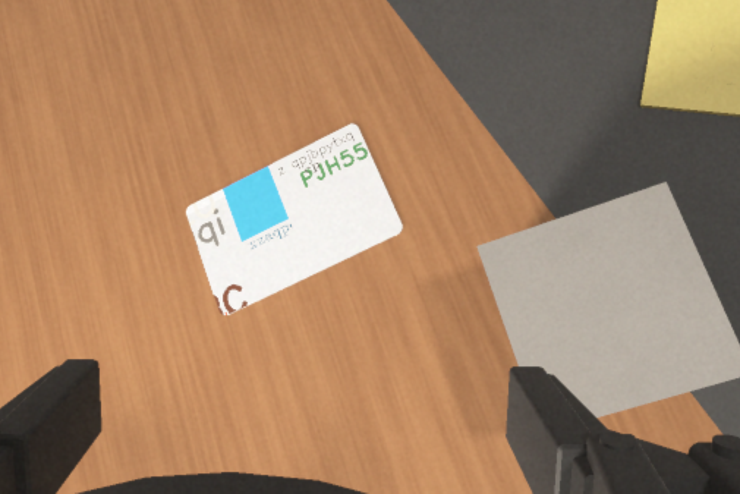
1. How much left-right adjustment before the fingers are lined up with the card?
left 1.5 cm
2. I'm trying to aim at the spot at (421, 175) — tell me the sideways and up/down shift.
right 3.9 cm, then up 2.2 cm
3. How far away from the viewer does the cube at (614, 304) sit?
21.6 cm
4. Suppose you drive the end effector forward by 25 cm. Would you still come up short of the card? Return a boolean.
false
